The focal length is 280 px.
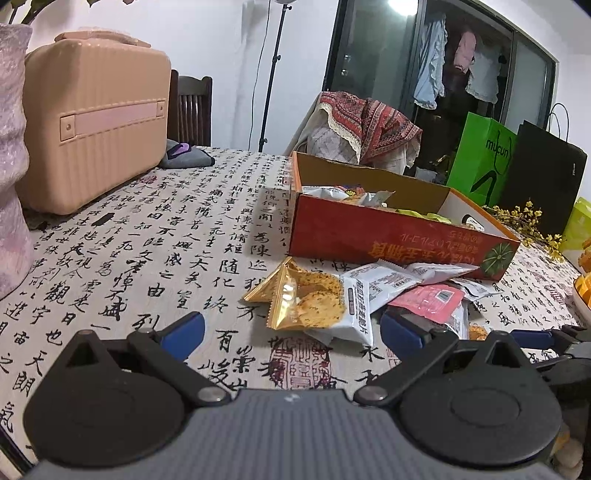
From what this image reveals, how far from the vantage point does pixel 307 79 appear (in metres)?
1.66

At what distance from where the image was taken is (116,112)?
0.30 m

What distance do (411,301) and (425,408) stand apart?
7.54 inches

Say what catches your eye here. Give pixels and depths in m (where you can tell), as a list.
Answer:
- calligraphy-print cloth (148, 251): 0.258 m
- peach suitcase-style case (92, 122): 0.261 m
- pink packet (429, 299): 0.223 m
- black bag (543, 174)
- gold-and-white cracker packet (314, 303): 0.205 m
- open orange-red cardboard box (373, 233): 0.283 m

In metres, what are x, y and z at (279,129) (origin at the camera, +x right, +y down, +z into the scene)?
(-0.093, -0.786, 1.756)

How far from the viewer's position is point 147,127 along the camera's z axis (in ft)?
1.31

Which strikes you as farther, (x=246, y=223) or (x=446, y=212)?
(x=446, y=212)

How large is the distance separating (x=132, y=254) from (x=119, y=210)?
0.392 ft

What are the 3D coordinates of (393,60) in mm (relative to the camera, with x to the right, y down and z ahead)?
(778, -1442, 1694)

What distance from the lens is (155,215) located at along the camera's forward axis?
1.069 feet

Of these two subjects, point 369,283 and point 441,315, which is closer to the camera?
point 441,315

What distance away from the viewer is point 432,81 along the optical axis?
2086 millimetres

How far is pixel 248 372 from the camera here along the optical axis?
0.17 meters

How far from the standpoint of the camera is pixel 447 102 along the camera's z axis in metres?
2.63

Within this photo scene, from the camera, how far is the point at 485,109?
2.65m

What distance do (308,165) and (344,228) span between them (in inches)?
8.82

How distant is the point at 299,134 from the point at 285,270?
1.19 m
